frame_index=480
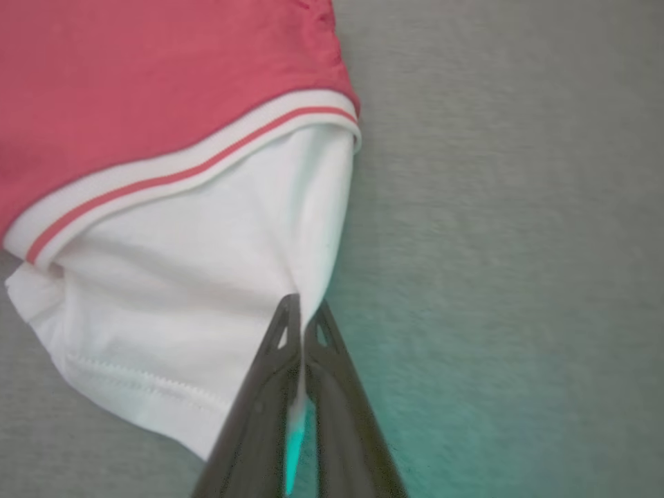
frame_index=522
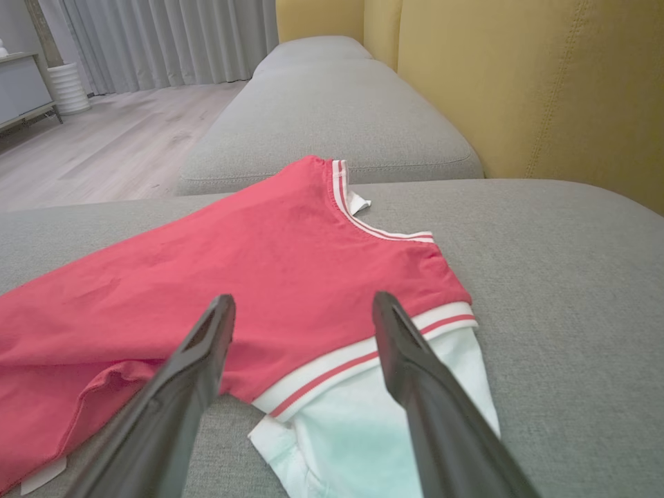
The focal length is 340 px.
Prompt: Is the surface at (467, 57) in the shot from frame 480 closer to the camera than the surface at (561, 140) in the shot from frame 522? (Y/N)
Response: Y.

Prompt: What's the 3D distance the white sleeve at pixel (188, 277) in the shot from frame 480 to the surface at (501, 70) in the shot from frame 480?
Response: Approx. 175 mm.

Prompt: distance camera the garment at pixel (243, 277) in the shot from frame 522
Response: Approx. 237 mm.

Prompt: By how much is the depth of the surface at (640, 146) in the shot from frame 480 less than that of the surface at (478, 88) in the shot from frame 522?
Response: 524 mm.

